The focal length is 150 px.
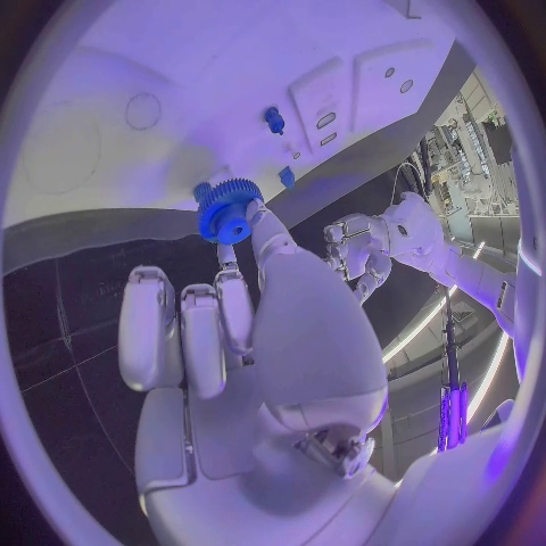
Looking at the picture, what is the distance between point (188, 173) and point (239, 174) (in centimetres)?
6.8

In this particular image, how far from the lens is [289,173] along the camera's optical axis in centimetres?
20.8

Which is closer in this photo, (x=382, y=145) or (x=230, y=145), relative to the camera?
(x=230, y=145)

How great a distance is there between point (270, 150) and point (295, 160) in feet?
0.194

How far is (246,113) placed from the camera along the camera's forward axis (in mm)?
101

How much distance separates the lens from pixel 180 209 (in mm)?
177

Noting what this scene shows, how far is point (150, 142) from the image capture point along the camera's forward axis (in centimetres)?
7.7

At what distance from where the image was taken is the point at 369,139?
0.668 feet

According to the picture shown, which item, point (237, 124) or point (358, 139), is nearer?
point (237, 124)

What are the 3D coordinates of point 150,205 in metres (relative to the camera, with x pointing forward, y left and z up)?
(0.134, 0.130, 0.060)

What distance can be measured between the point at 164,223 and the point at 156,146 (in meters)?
0.117

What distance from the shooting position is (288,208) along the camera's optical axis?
415mm

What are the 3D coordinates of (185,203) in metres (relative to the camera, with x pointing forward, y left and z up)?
(0.171, 0.104, 0.071)

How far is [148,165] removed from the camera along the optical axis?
9.3 cm

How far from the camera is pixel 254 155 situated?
0.515 feet

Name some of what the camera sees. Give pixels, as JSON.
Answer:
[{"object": "board", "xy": [172, 68]}]

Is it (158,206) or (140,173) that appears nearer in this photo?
(140,173)

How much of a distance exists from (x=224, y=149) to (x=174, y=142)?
0.167 ft
